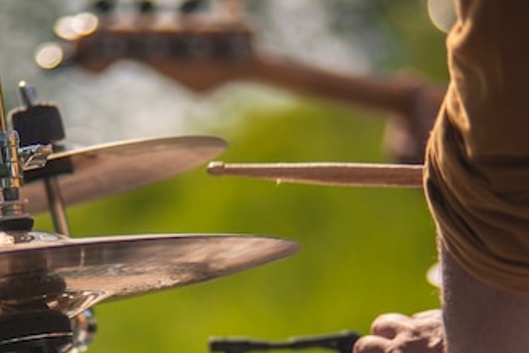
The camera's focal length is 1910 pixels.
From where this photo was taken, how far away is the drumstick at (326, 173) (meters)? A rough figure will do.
approx. 1.5 metres

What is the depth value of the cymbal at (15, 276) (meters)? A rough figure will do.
approx. 1.3 metres

